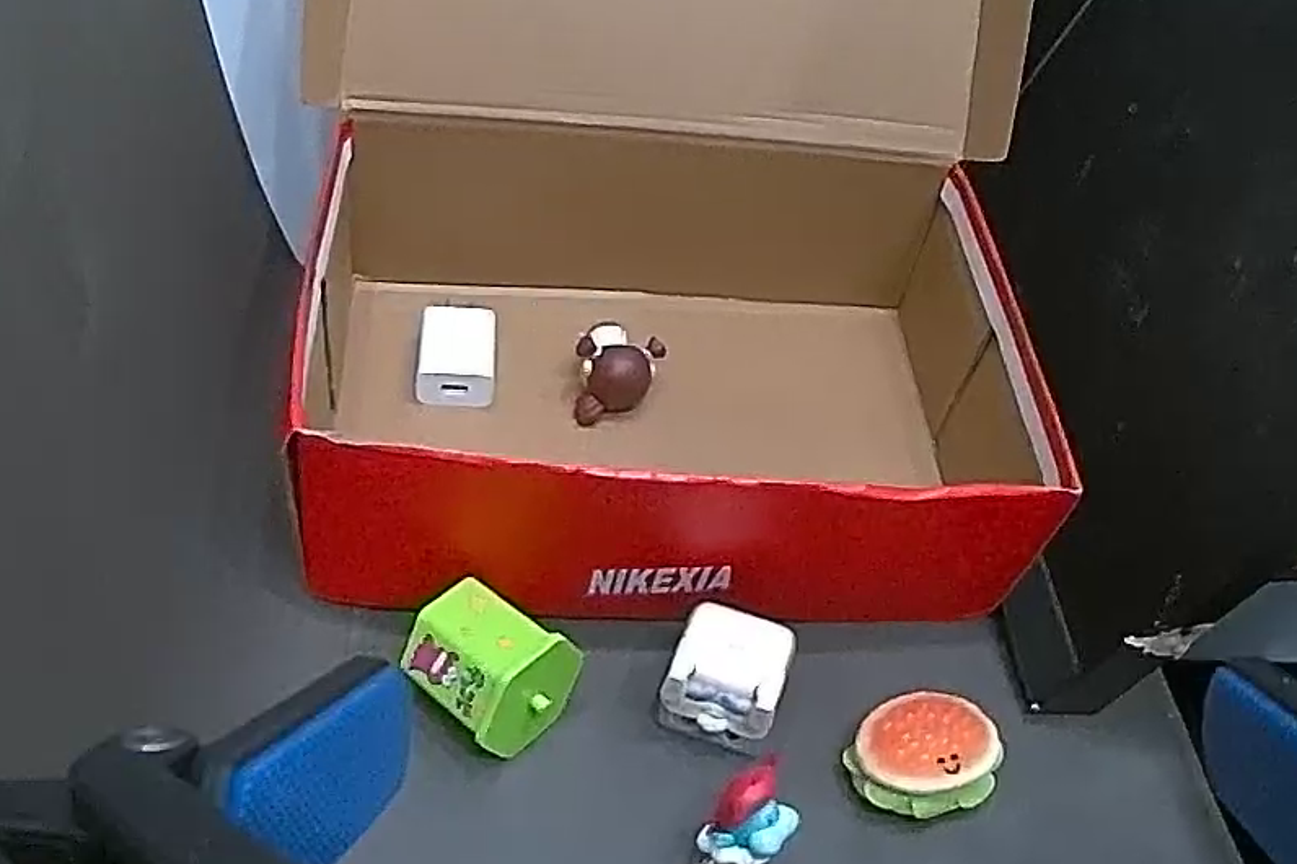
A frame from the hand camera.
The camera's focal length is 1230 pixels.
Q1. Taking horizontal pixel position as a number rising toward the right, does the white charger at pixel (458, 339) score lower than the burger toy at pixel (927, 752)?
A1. yes

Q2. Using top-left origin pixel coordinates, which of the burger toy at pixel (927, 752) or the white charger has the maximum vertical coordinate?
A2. the burger toy

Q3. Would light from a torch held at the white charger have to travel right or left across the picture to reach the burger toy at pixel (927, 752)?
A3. right

